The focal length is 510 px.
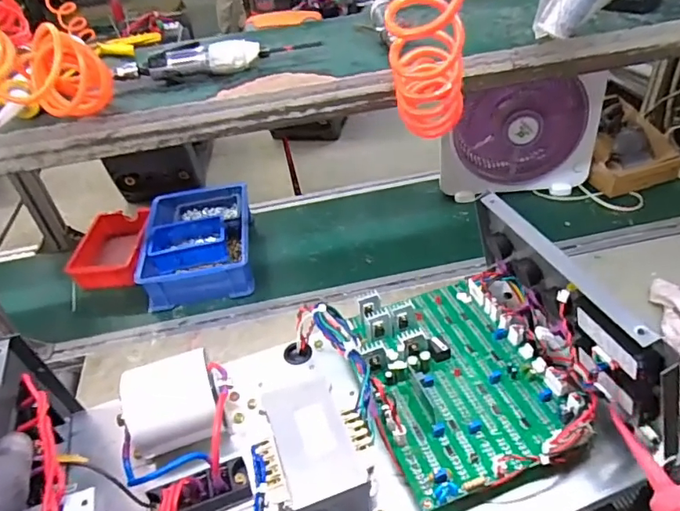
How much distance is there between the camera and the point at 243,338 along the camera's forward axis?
0.907 metres

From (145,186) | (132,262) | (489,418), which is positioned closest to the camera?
(489,418)

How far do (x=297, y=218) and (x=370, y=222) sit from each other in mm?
166

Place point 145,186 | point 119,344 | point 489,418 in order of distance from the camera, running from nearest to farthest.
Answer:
1. point 489,418
2. point 119,344
3. point 145,186

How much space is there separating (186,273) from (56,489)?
65.8 cm

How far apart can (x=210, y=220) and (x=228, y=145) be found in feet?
1.510

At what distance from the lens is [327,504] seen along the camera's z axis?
0.341m

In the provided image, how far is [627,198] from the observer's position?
3.545 ft

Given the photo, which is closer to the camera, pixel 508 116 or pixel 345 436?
pixel 345 436

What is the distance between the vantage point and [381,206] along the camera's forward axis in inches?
45.58

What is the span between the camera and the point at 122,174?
48.14 inches

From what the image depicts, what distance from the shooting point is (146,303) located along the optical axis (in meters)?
0.980

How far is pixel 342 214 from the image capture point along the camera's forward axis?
1.155 m

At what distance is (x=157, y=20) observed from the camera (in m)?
1.366

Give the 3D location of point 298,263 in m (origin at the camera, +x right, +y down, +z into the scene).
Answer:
(-0.087, 0.017, 1.059)

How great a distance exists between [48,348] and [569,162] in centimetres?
110.3

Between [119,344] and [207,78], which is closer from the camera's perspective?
[207,78]

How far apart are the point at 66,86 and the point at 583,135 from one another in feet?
3.127

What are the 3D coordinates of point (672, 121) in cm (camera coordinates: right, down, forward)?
(78.5, -31.7, 120.1)

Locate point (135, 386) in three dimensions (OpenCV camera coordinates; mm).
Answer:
(-174, 112, 433)

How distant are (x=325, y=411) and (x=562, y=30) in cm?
56.1

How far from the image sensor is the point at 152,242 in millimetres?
1025

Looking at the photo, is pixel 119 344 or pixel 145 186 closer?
pixel 119 344
